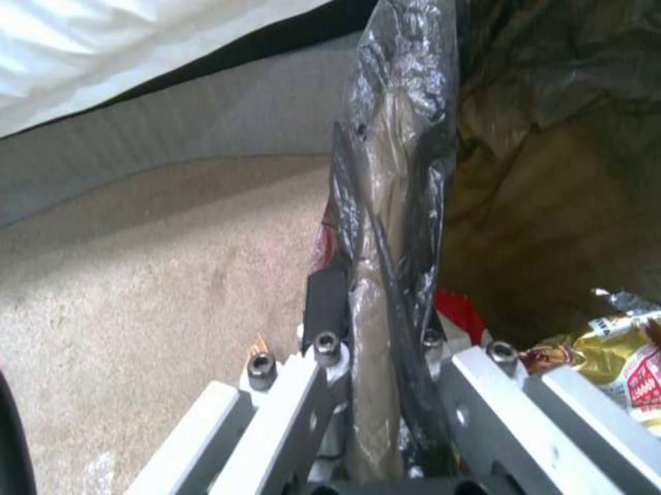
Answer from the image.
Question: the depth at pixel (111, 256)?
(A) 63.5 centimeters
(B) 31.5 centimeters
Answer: A

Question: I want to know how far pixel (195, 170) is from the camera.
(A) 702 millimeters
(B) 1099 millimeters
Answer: A

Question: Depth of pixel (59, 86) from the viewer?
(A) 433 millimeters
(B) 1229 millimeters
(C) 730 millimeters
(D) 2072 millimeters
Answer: A

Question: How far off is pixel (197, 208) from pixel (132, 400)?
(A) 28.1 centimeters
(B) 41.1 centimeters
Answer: A

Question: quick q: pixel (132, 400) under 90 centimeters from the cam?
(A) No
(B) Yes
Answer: B

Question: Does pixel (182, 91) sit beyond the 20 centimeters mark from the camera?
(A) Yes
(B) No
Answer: A

